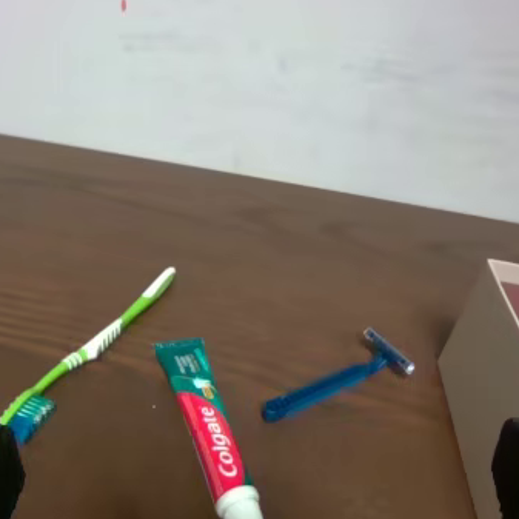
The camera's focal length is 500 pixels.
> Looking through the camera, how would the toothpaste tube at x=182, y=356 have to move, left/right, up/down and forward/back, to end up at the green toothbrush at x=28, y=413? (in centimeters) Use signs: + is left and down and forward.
(7.9, 2.3, -5.0)
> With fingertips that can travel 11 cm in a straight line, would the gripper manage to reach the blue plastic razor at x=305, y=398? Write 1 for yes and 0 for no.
0
